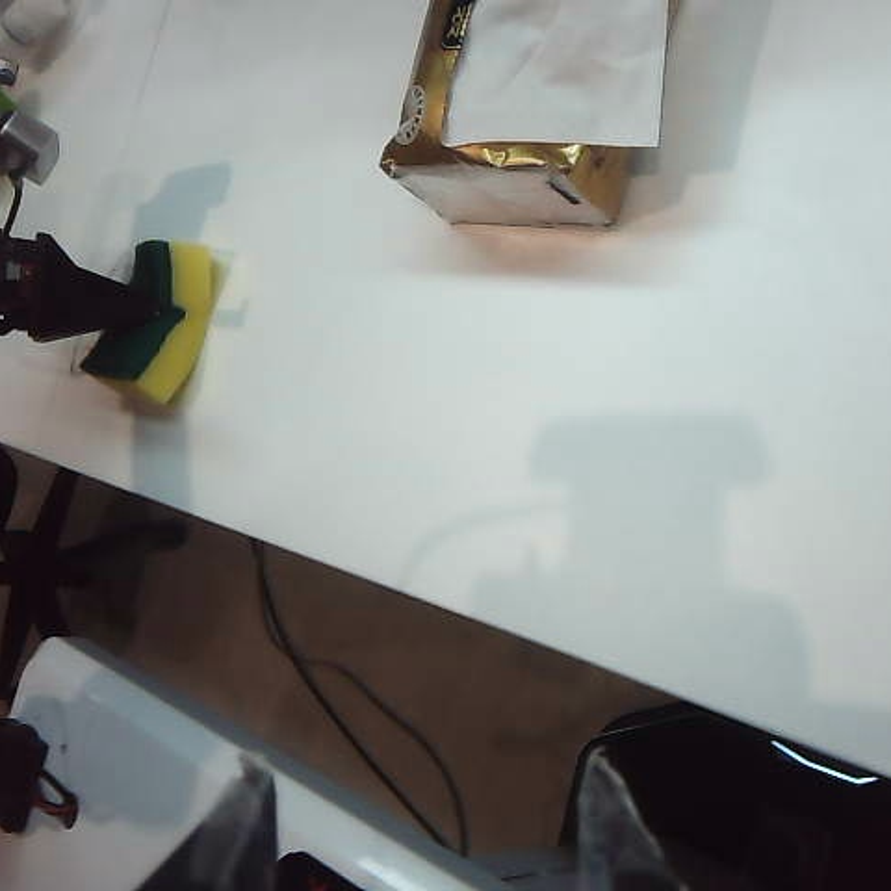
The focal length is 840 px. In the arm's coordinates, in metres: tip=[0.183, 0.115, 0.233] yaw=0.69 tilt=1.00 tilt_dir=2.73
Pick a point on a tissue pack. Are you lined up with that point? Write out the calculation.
Tissue pack: pixel (529, 112)
Going straight down, the gripper lands at: (888, 736)
Offset right in the picture ≈ -0.092 m
Offset up in the picture ≈ 0.225 m
Picture right, in the arm's axes = (cos(yaw), sin(yaw)) = (cos(0.69), sin(0.69)) = (0.771, 0.637)
Picture up, in the arm's axes = (-sin(yaw), cos(yaw)) = (-0.637, 0.771)
Move = offset right * picture right + offset up * picture up = -0.092 * (0.771, 0.637) + 0.225 * (-0.637, 0.771) = (-0.214, 0.115) m
Target = tip + move = (0.183, 0.115) + (-0.214, 0.115) = (-0.031, 0.230) m
Distance to move = sqrt((-0.214)^2 + 0.115^2) = 0.243 m
Lined up (within 0.02 m)? 0.243 >= 0.02, so no
